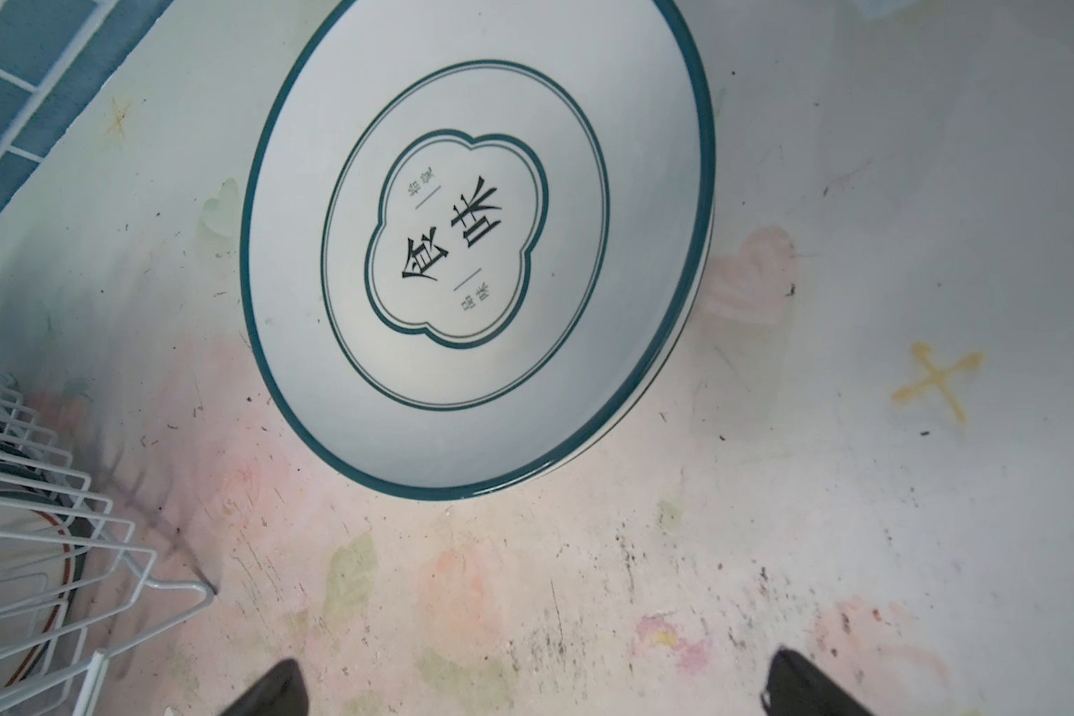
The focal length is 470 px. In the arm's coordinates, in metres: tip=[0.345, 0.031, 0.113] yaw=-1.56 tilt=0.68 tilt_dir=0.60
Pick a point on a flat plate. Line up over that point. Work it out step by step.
Flat plate: at (473, 241)
Spot straight below the gripper: (630, 566)
Gap right in the image ≈ -0.058 m
Gap up in the image ≈ 0.125 m
Image right, in the arm's axes = (cos(yaw), sin(yaw)) = (cos(-1.56), sin(-1.56)) = (0.011, -1.000)
Image up, in the arm's axes = (-sin(yaw), cos(yaw)) = (1.000, 0.011)
Move = gap right × image right + gap up × image up = -0.058 × (0.011, -1.000) + 0.125 × (1.000, 0.011) = (0.124, 0.059) m
New position = tip + move = (0.345, 0.031) + (0.124, 0.059) = (0.469, 0.090) m
Distance to move = √(0.124² + 0.059²) = 0.137 m
Lined up already (within 0.02 m)? 0.137 ≥ 0.02, so no
